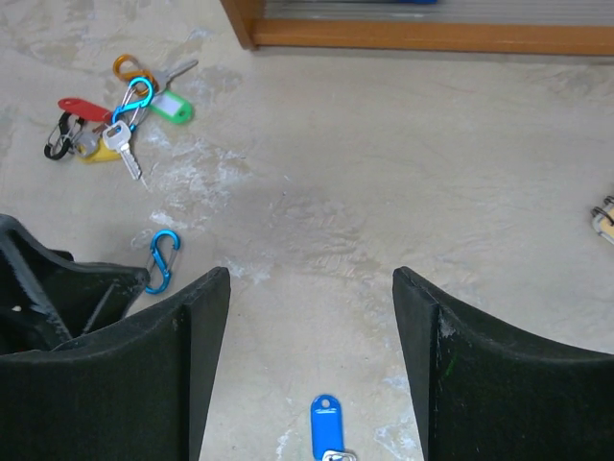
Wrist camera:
Of the two ends of the x-interval covering the blue plastic tag located at <327, 422> and the blue clip located at <156, 259>, which, left or right, is set by the blue plastic tag located at <327, 422>?
right
If a spotlight sweeping sideways lit the red clip located at <80, 108> first and then the blue plastic tag located at <327, 422>, which way was it moving, left or right?
right
